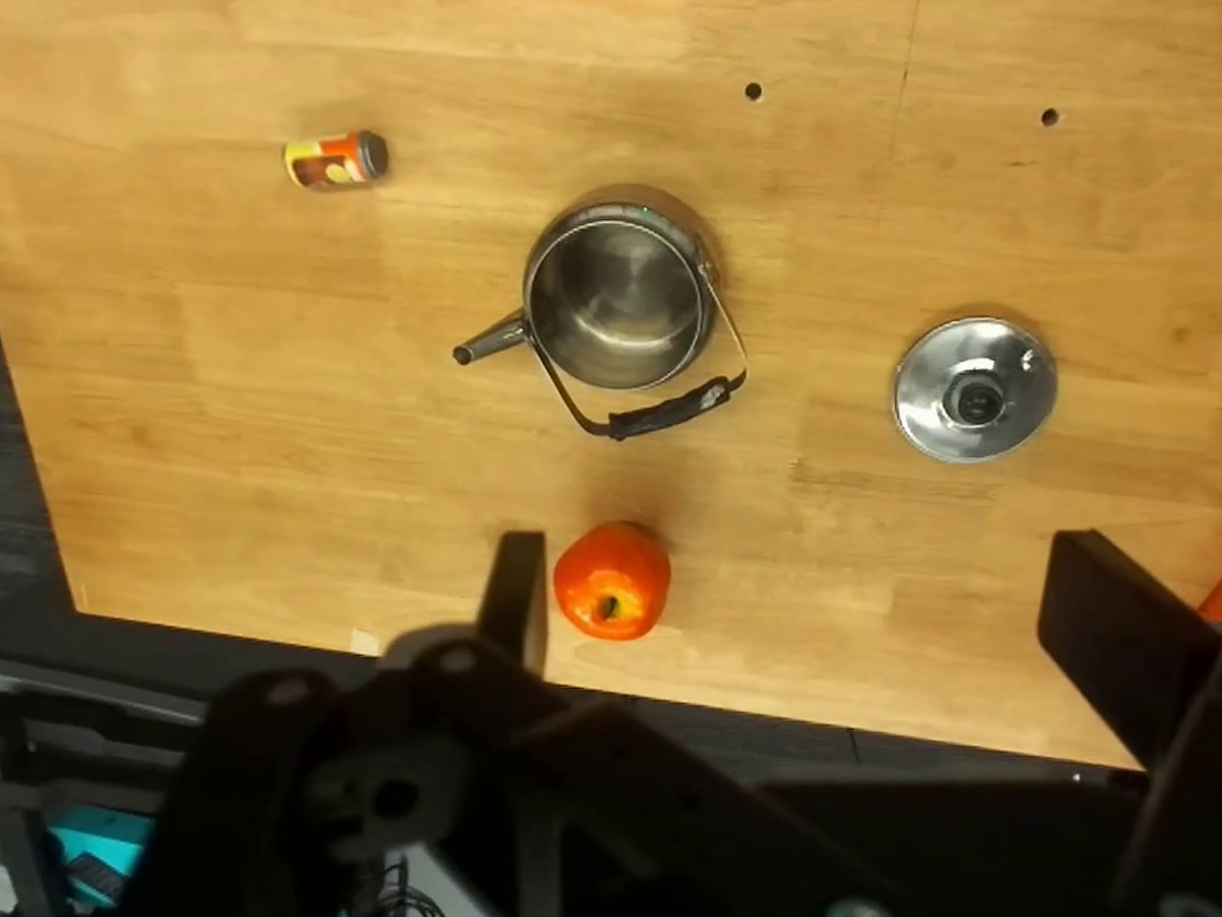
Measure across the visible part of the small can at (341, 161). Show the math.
Physical size ~ 6.0 cm
Edges: (288, 171), (387, 154)
Apparent size = sqrt((387 - 288)**2 + (171 - 154)**2) = 100 px
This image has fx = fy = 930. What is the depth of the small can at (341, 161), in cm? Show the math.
Depth = focal length * physical size / apparent size = 930 * 6.0 / 100 = 55.8 cm
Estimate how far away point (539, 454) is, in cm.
65.7
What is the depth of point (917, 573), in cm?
65.1
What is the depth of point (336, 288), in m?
0.622
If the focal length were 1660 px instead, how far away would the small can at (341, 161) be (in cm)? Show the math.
Depth = focal length * physical size / apparent size = 1660 * 6.0 / 100 = 99.6 cm
